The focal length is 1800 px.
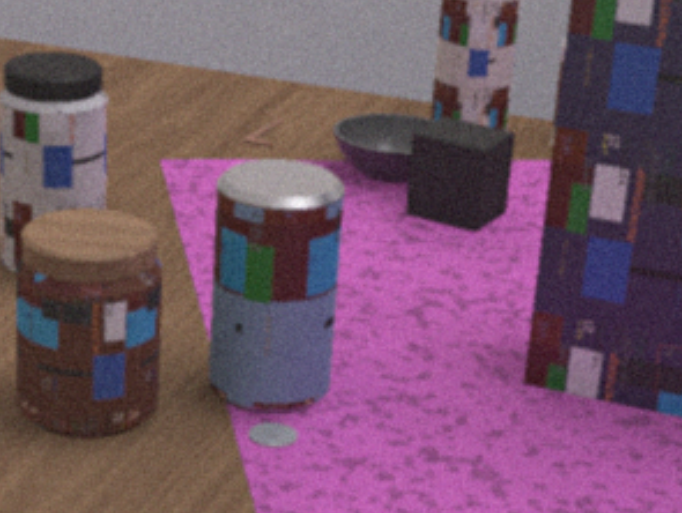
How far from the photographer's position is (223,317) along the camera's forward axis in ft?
3.080

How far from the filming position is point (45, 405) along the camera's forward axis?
2.968 ft

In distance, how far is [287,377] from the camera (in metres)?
0.940

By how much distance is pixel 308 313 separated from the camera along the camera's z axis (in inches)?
36.63

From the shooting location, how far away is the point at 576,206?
959 mm

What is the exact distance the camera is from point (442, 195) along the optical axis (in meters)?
1.219

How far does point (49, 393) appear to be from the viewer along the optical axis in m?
0.901

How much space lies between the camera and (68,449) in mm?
902

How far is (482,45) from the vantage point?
136.3 centimetres
